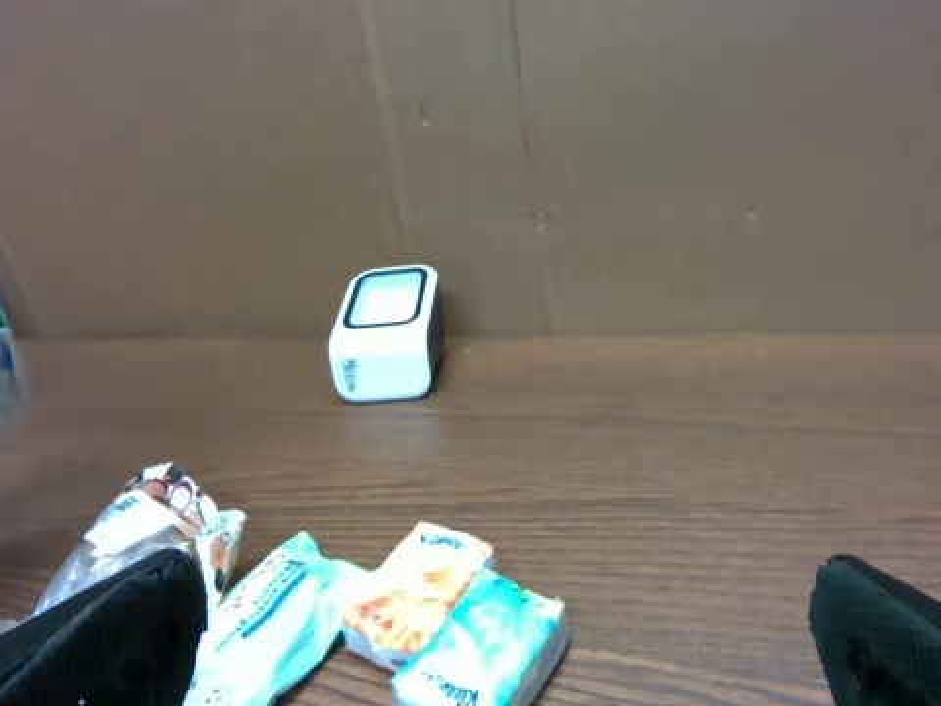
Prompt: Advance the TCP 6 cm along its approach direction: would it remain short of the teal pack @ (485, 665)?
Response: Yes.

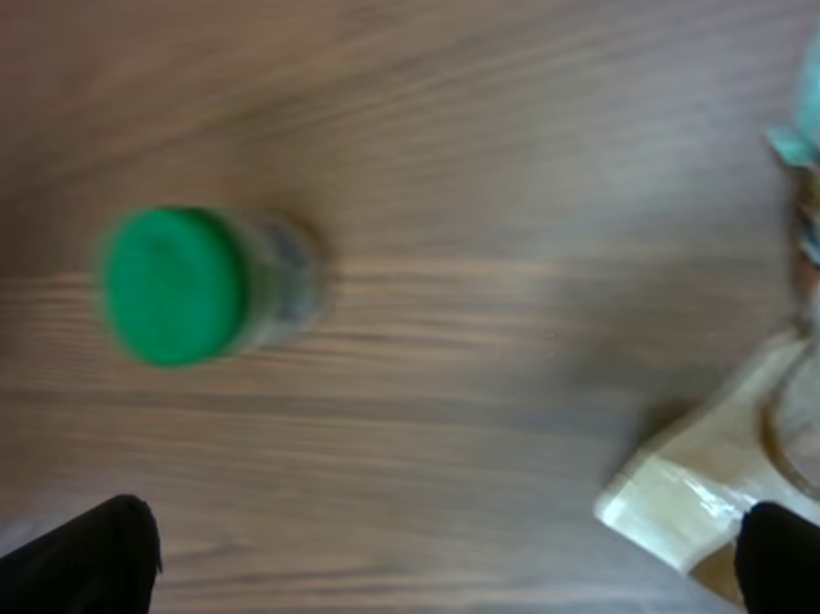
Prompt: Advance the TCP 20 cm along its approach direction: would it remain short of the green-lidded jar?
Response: No.

